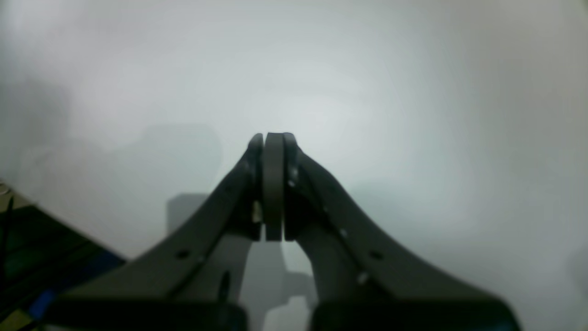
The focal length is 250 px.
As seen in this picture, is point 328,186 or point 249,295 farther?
point 249,295

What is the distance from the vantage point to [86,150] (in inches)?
5.83

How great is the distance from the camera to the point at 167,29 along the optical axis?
0.148 meters

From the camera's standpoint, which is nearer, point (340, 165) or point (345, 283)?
point (345, 283)

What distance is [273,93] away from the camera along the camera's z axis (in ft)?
0.512

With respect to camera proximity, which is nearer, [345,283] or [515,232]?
[345,283]

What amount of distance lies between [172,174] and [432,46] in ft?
0.608

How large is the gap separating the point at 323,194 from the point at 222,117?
0.101 metres

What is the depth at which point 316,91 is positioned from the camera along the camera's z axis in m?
0.159

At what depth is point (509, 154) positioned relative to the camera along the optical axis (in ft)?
0.567

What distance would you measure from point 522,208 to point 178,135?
0.782ft

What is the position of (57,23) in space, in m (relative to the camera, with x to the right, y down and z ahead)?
(-0.136, -0.082, 0.141)

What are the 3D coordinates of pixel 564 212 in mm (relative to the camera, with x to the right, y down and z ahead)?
(197, 34, 180)

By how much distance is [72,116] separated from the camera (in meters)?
0.146

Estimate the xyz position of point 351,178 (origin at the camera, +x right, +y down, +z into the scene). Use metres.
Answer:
(0.038, 0.008, 0.166)

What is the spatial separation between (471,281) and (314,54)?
0.631 feet

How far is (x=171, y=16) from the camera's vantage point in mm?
147

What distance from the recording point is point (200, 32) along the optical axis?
150 millimetres

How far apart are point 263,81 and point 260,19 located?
0.037 m

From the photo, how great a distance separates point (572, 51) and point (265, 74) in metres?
0.215

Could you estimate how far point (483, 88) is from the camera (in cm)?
16.8
